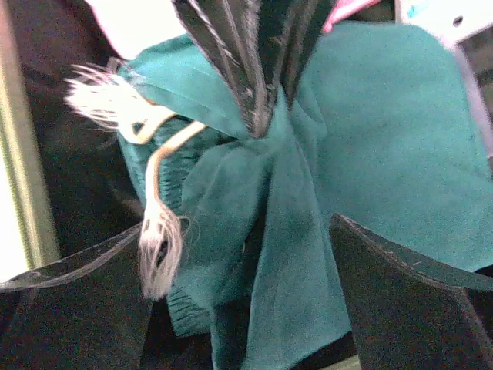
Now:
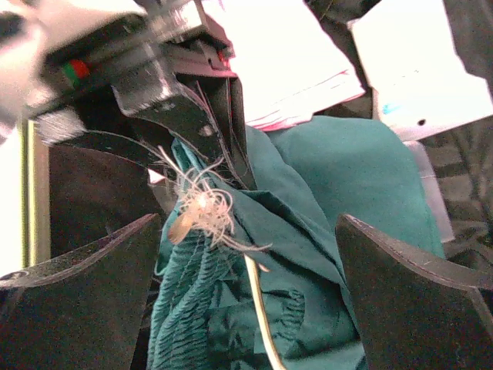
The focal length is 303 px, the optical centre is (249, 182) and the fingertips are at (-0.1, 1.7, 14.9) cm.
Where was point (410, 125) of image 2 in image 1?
[444, 27]
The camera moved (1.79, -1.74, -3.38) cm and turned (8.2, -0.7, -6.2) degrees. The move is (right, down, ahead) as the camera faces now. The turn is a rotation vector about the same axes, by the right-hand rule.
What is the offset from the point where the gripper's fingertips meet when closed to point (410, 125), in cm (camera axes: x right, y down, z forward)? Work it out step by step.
In image 1: (444, 27)
Lens distortion: small
Corrected for the turn = (444, 27) rotated by (-8.2, 0.7, 6.2) degrees = (451, 98)
Disparity in x = 451 - 410 = 41 px
Pixels from centre = 451 - 249 = 202 px
Depth = (focal length · move right - pixels from centre · move ahead) / disparity = (303 · 1.79 - 202 · (-3.38)) / 41 = (542.37 - (-682.76)) / 41 = 1225.13 / 41 = 29.9 cm
Right of the camera ≈ 16.1 cm
Down from the camera ≈ -5.6 cm
From the fingertips = (right, down, depth) - fingertips = (16.1, -5.6, 29.9) - (-0.1, 1.7, 14.9) = (16.2, -7.3, 15.0) cm
Between the fingers? no
